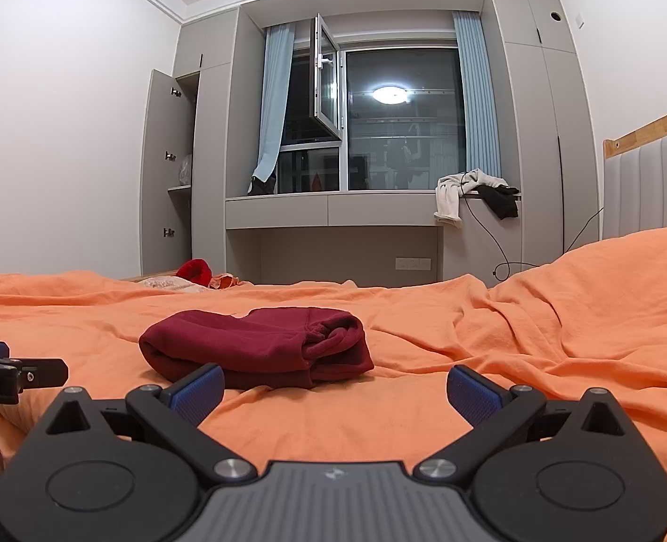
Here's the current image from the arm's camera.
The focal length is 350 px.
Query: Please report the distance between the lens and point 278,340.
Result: It's roughly 0.32 metres from the lens.
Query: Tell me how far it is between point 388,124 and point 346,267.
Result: Around 1.24 metres.
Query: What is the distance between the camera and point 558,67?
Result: It's about 1.58 metres away.
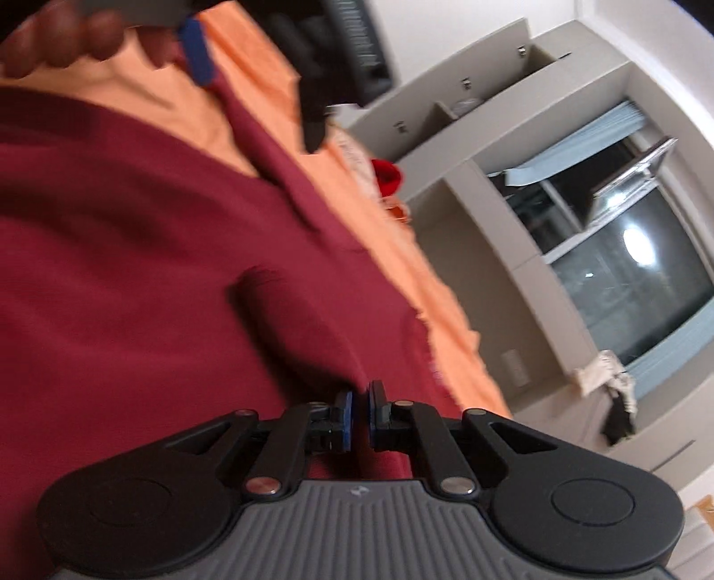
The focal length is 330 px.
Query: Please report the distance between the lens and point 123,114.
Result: It's roughly 0.13 metres from the lens.
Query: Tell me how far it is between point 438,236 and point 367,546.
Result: Around 2.37 metres.
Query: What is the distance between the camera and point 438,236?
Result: It's about 2.29 metres away.
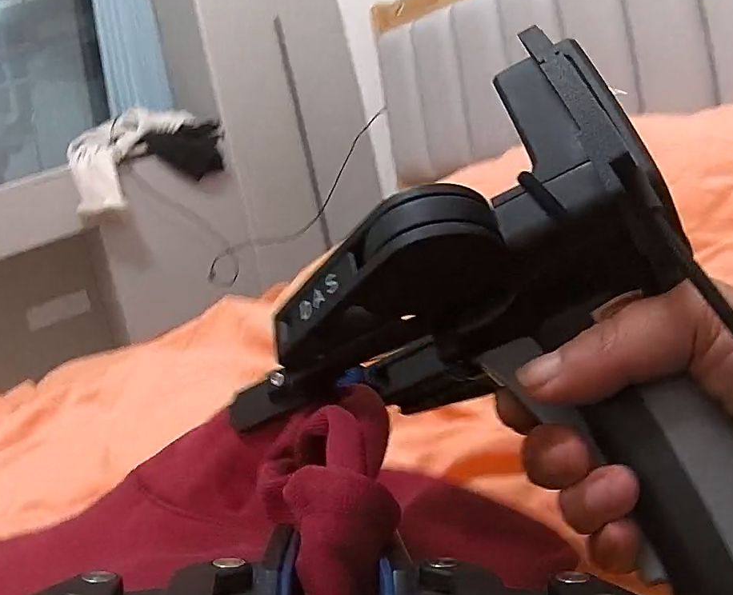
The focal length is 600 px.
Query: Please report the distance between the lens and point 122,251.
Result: It's roughly 1.72 metres from the lens.
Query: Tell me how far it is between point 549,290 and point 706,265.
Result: Around 0.35 metres.
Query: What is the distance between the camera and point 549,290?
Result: It's about 0.18 metres away.
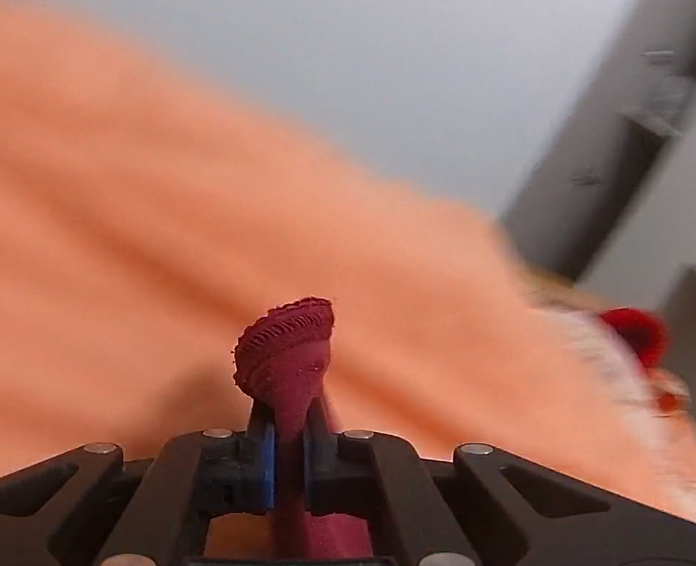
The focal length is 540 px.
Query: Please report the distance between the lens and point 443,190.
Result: It's roughly 1.64 metres from the lens.
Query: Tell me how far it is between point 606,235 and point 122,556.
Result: Around 2.36 metres.
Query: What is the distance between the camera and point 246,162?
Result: It's about 0.34 metres away.
